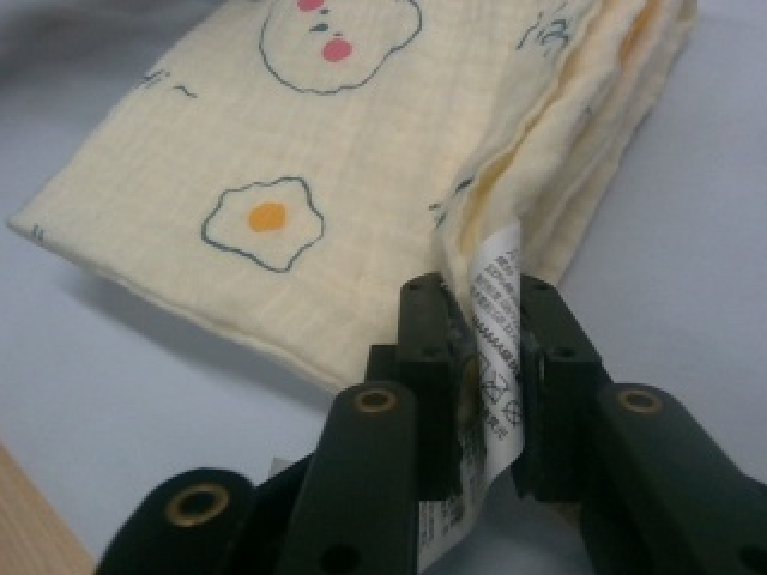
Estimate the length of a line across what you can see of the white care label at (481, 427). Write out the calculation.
Actual span ≈ 5.0 cm
Endpoints: (457, 542), (519, 252)
Apparent span = √((519 − 457)² + (542 − 252)²) = 297 px
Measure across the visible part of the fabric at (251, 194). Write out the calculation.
Actual span ≈ 14.4 cm
Endpoints: (41, 194), (600, 194)
Apparent span = 600 − 41 = 559 px
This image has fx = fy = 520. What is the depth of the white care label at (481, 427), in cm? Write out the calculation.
Depth = focal length × actual span / apparent span = 520 × 5.0 / 297 = 8.8 cm
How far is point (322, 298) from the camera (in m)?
0.12
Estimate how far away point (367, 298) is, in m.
0.12
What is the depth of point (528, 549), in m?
0.11
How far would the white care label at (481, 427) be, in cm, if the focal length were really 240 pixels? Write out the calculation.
Depth = focal length × actual span / apparent span = 240 × 5.0 / 297 = 4.0 cm
